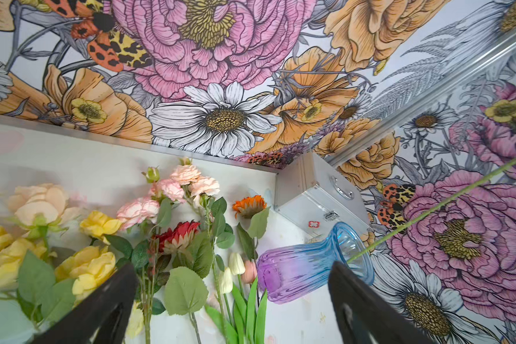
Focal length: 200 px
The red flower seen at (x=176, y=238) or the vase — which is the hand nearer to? red flower
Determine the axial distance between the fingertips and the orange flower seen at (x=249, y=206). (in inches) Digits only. 13.0
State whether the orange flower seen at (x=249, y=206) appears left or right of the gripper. right
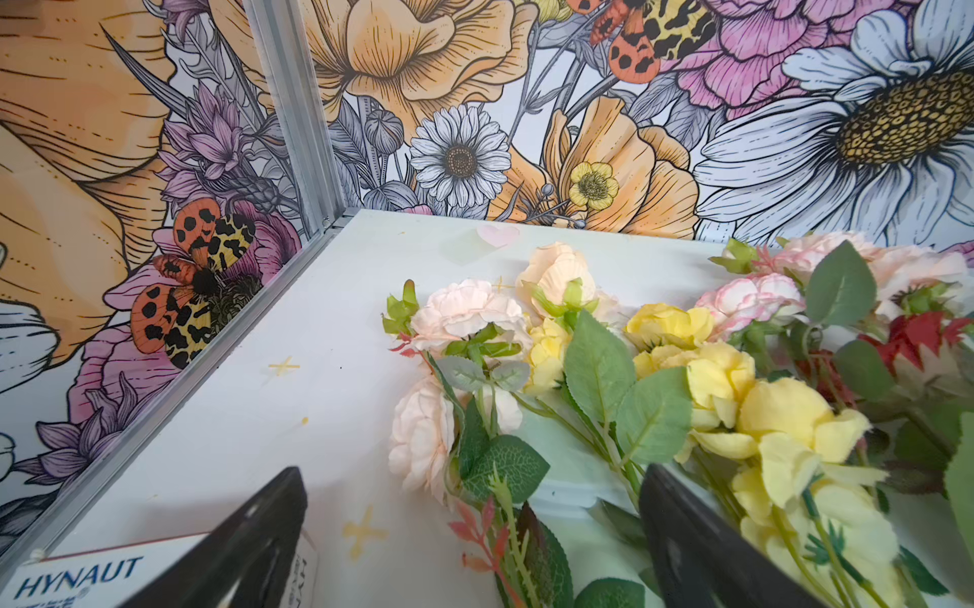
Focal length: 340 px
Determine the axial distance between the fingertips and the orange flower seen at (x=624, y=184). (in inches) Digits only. 13.6
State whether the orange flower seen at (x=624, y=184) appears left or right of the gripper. right
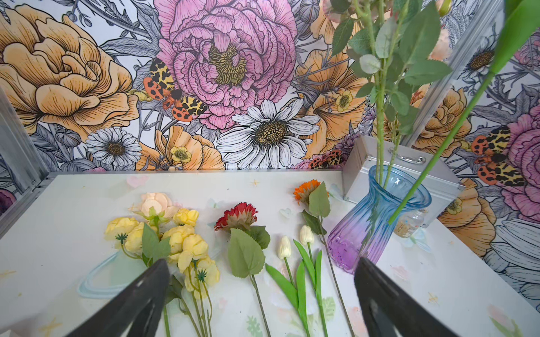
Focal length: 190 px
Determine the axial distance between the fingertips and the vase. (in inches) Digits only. 8.5
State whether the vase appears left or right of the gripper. right
